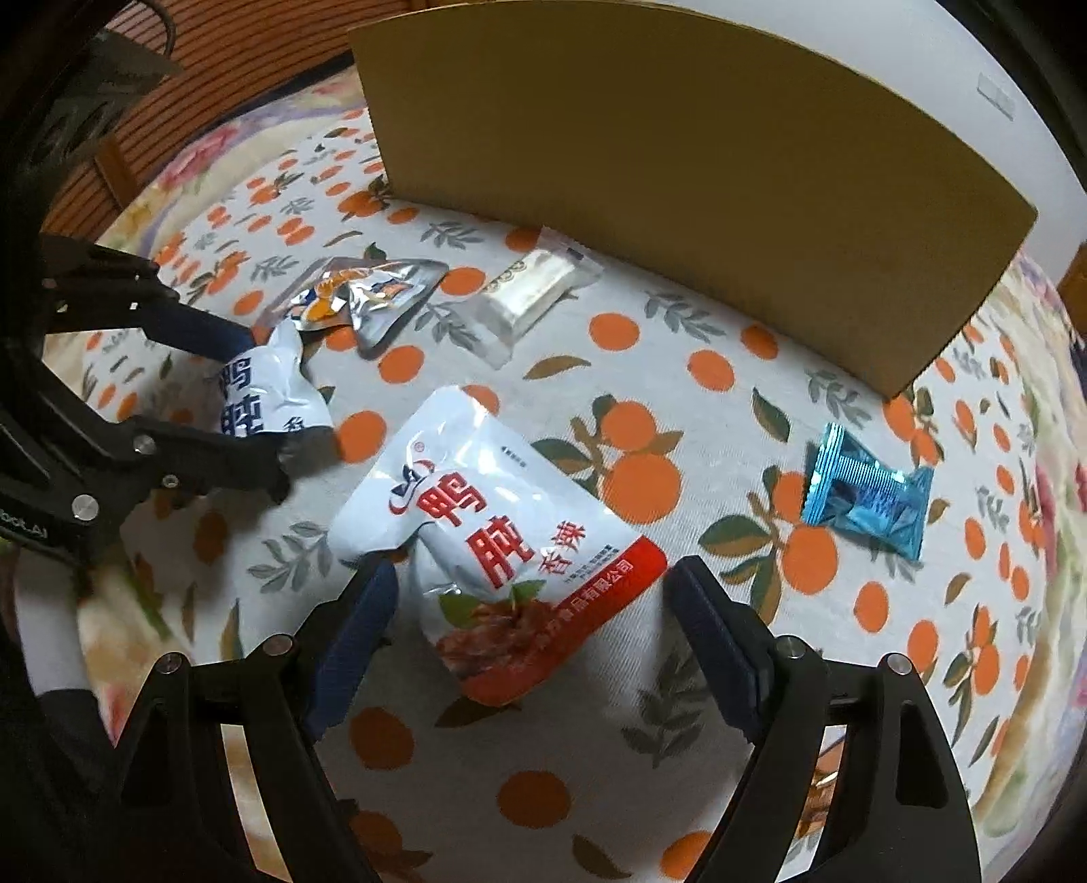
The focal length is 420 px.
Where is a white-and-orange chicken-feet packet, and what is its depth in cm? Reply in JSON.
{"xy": [522, 562], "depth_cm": 11.2}
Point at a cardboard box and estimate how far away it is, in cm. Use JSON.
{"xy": [715, 154], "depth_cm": 11.0}
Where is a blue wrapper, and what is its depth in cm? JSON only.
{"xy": [854, 492], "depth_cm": 11.4}
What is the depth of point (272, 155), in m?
0.294
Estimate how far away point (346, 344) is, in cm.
16.5
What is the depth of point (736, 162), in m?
0.108
